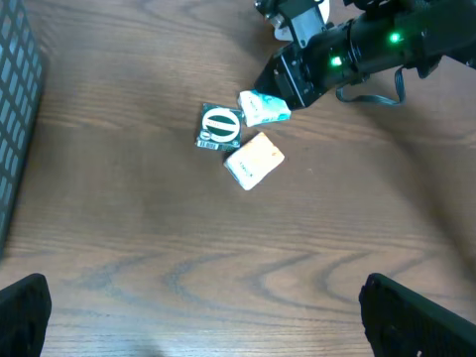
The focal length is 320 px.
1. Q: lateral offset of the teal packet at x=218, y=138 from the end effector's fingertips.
Right by 0.9in.
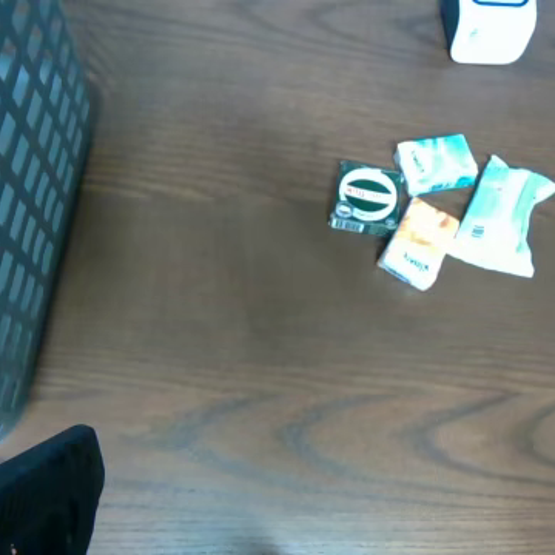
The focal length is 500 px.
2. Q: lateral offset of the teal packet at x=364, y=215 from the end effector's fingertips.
Right by 0.9in.
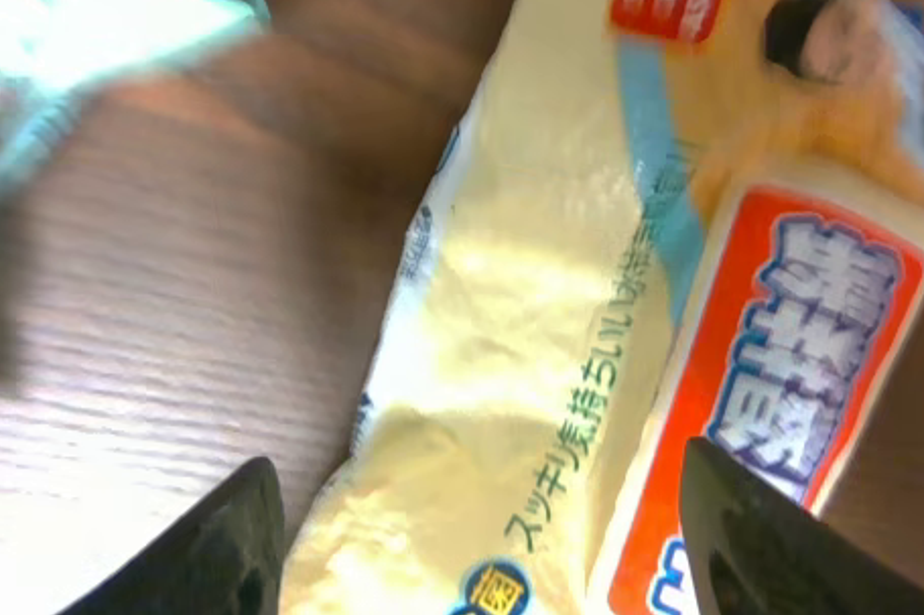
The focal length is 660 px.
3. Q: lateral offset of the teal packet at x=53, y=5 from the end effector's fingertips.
Left by 2.3in.
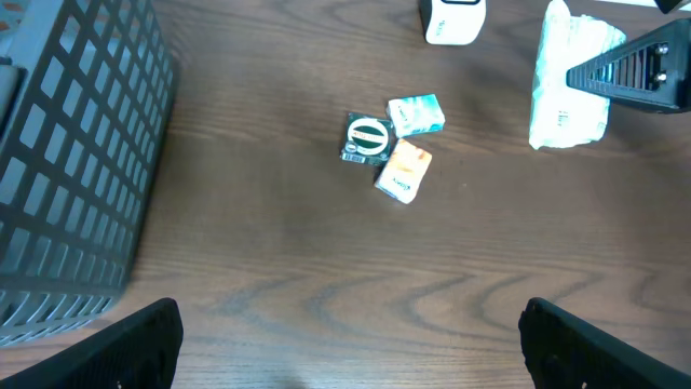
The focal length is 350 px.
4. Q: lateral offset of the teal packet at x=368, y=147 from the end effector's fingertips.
Right by 1.1in.
